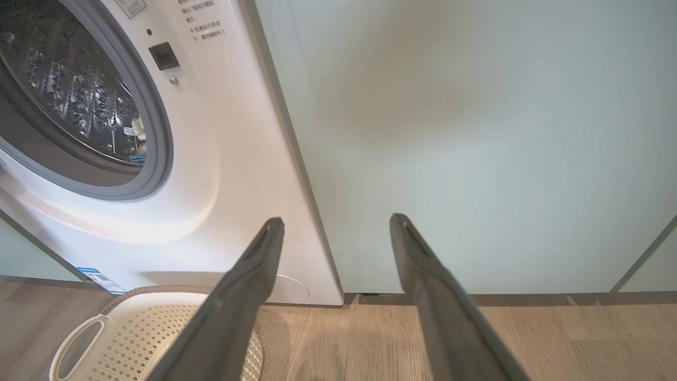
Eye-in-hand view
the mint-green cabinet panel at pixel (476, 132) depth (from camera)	0.241 metres
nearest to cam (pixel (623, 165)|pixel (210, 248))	pixel (623, 165)
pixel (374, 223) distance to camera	0.336 metres
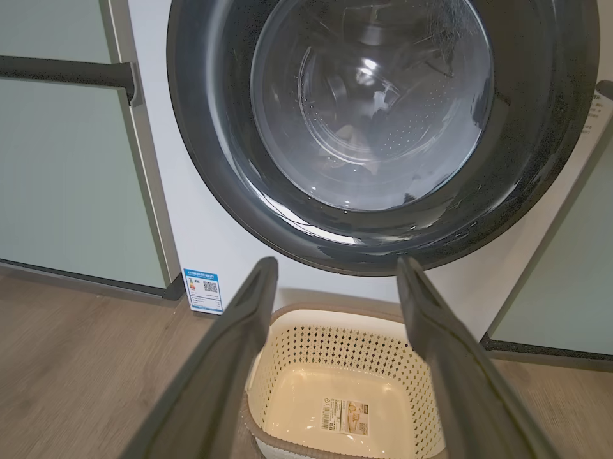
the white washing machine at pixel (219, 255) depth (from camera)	0.577 metres
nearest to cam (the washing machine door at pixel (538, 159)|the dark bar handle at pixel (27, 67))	the washing machine door
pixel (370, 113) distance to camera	0.413 metres
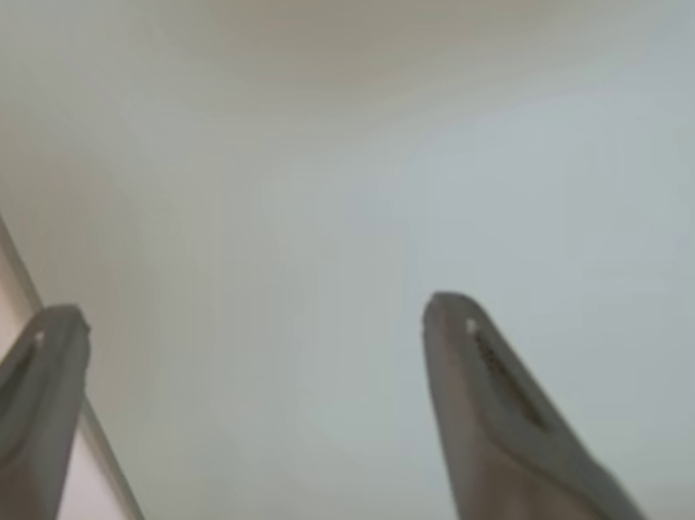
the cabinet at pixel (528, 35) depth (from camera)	0.249 metres
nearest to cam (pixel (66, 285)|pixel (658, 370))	pixel (66, 285)
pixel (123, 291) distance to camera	0.310 metres
